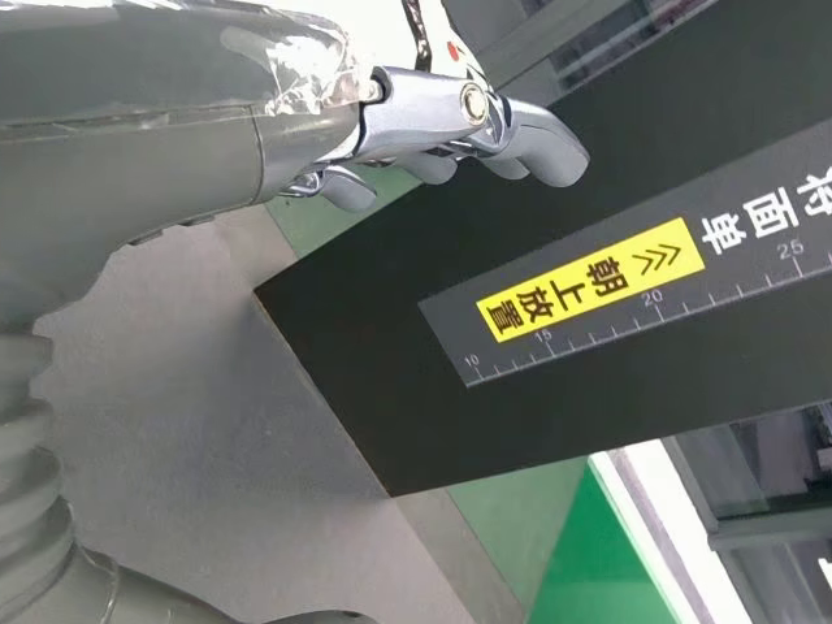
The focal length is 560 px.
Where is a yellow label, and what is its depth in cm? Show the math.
Pixel: (651, 259)
Endpoints: (485, 320), (694, 242)
Span in the image = sqrt((694 - 485)**2 + (320 - 242)**2) = 223 px
Real span ~ 8.1 cm
Depth = focal length * real span / span in the image = 560 * 8.1 / 223 = 20.3 cm
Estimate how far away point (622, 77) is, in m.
0.171
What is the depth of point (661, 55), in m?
0.164
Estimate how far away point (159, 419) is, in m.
0.217
